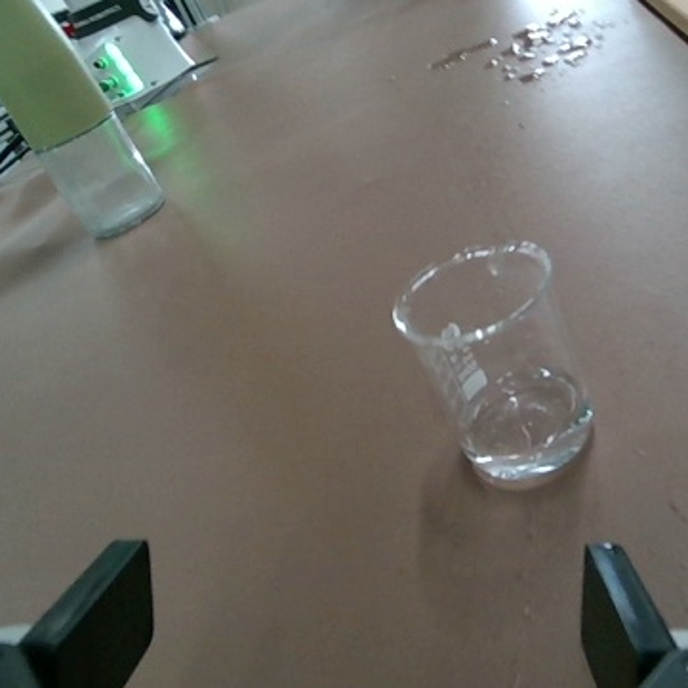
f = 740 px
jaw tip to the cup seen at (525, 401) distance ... 7.9 cm.
